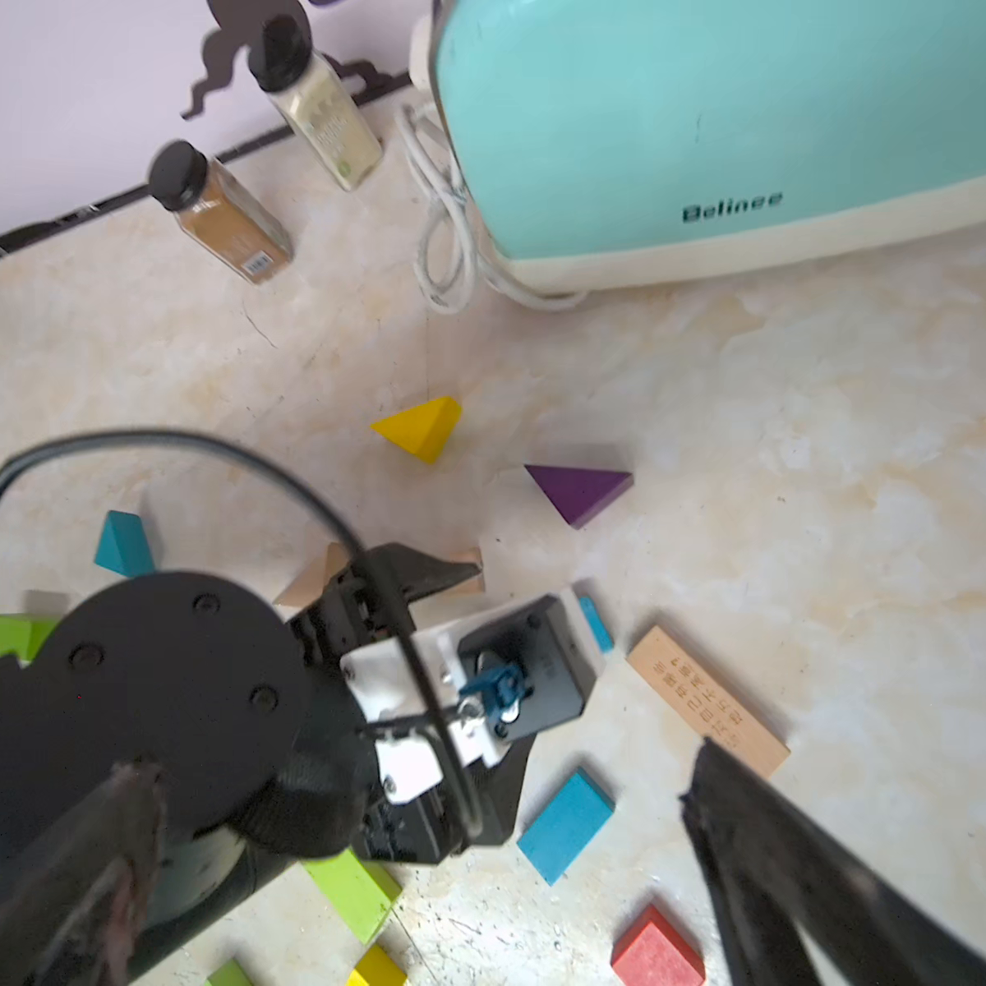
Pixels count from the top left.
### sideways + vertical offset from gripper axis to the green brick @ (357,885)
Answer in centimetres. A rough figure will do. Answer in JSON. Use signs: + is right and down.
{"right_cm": -4, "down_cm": 25}

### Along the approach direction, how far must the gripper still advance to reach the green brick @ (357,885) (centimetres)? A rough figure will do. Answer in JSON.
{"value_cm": 13}

